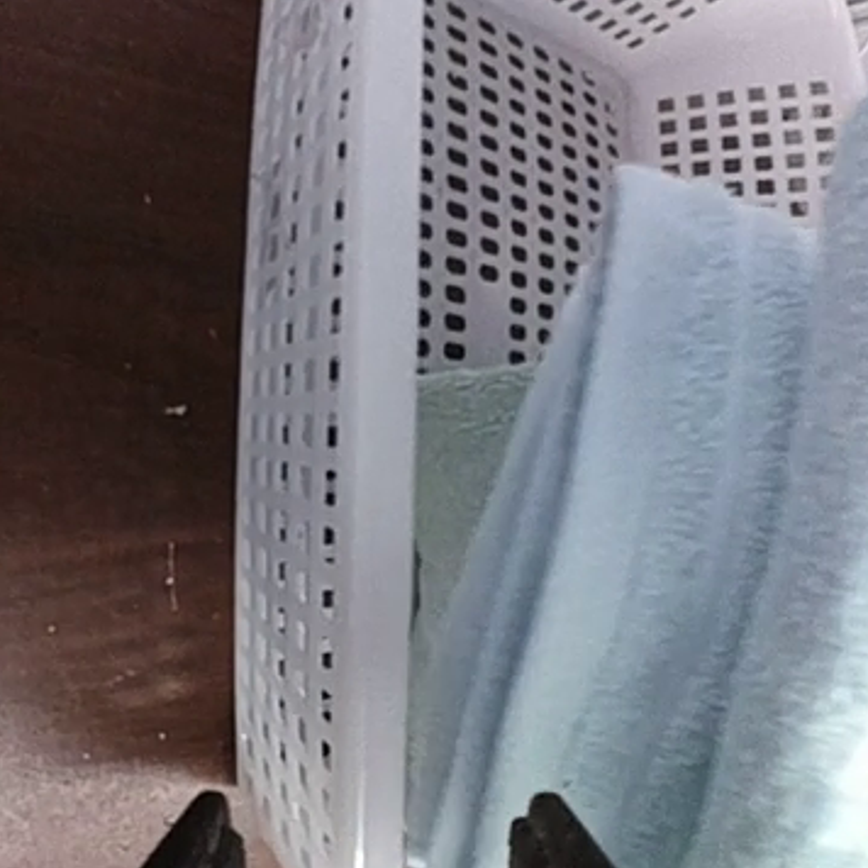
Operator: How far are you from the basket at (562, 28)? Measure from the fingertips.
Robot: Looks like 280 mm.
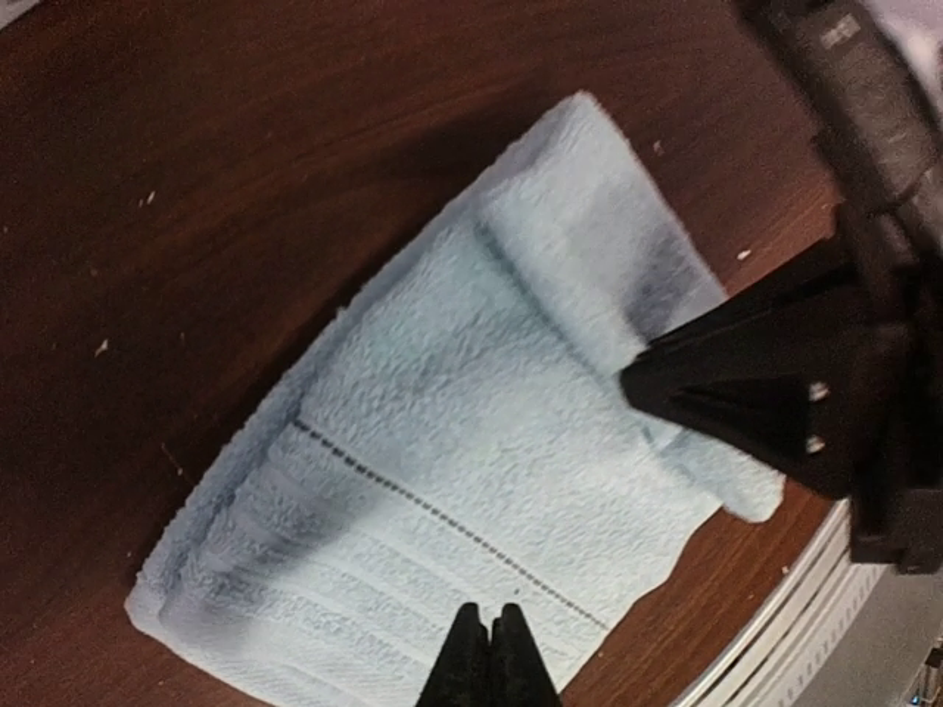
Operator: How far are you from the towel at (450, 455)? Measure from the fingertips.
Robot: Looks like 61 mm.
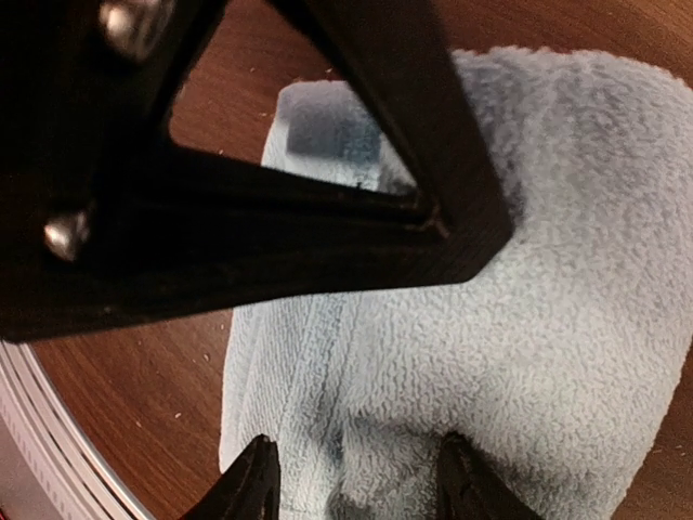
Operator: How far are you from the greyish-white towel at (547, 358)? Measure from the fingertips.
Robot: Looks like 57 mm.
